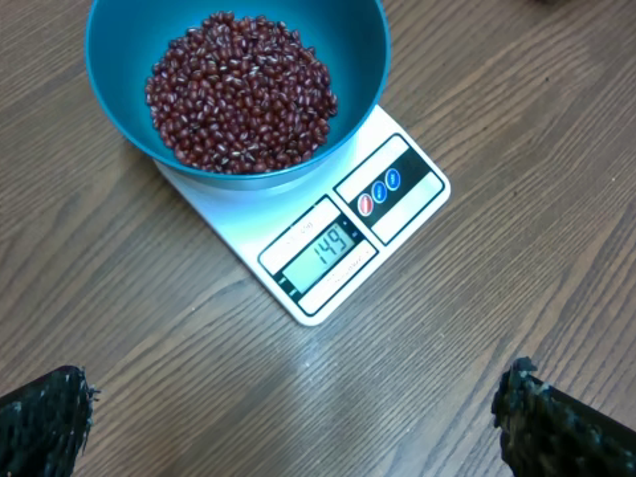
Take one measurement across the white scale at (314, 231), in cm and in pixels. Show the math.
True size ≈ 15.1 cm
Opposite edges: (233, 249), (385, 111)
Size in the image = √((385 - 233)² + (249 - 111)²) = 205 px
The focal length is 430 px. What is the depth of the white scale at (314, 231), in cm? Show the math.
Depth = focal length × true size / size in the image = 430 × 15.1 / 205 = 31.7 cm
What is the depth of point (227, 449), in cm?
27.7
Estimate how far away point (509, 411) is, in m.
0.09
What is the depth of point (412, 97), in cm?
35.0
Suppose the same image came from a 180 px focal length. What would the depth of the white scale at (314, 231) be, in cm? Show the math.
Depth = focal length × true size / size in the image = 180 × 15.1 / 205 = 13.3 cm
